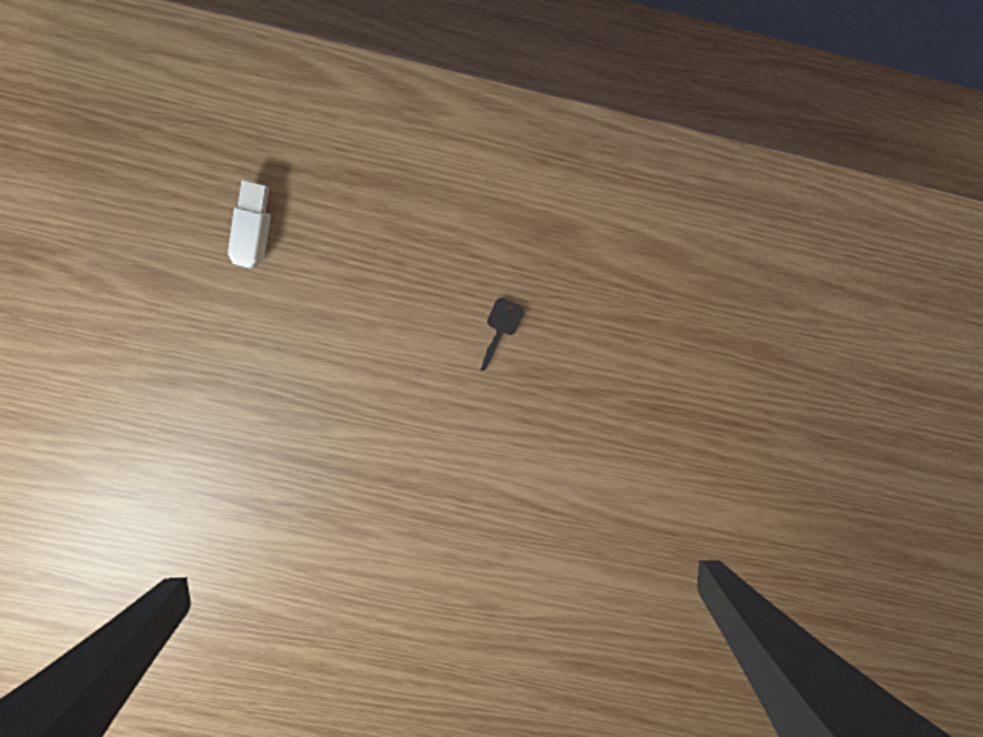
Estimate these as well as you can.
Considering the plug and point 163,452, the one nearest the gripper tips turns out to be the plug.
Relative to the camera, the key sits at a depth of 16.1 inches.
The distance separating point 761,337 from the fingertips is 14.3 inches.
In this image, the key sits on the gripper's right.
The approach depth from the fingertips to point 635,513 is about 11.6 inches.
